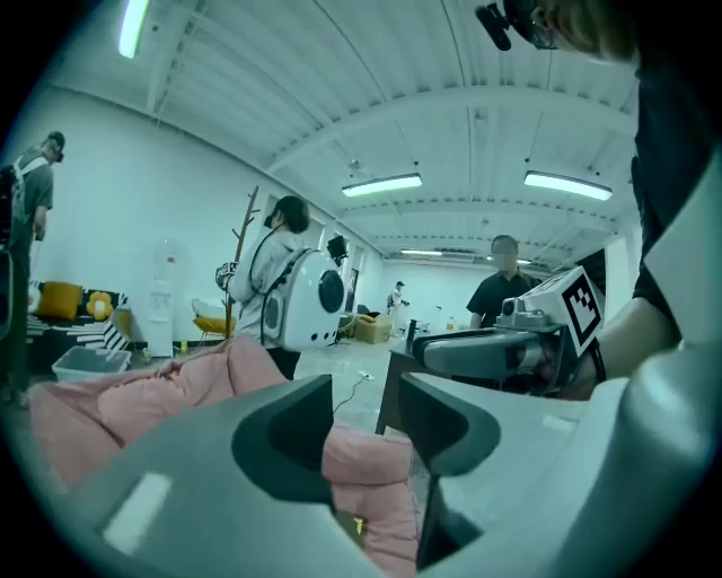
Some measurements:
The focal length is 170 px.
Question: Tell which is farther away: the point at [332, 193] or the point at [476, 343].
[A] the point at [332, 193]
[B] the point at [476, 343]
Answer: [A] the point at [332, 193]

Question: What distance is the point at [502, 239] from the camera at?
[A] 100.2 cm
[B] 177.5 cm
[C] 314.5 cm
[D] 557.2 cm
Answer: [A] 100.2 cm

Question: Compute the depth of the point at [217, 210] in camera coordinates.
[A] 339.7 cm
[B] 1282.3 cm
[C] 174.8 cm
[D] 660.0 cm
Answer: [C] 174.8 cm

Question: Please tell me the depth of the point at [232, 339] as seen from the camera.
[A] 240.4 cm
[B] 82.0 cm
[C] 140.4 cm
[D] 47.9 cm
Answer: [D] 47.9 cm

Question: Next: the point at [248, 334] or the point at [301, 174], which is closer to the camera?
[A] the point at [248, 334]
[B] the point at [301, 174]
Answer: [A] the point at [248, 334]

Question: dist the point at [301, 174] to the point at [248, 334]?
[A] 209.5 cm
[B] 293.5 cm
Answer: [B] 293.5 cm

